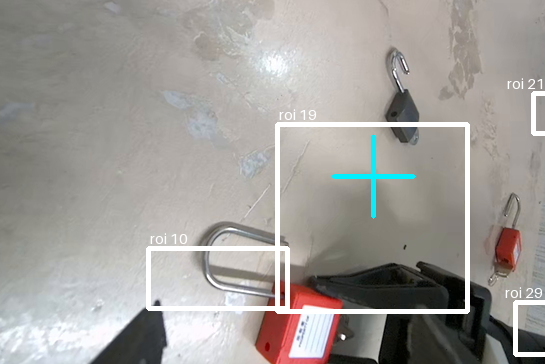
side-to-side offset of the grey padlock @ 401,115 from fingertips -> right: 9.5 centimeters
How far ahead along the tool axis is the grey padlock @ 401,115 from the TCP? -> about 18.2 centimeters
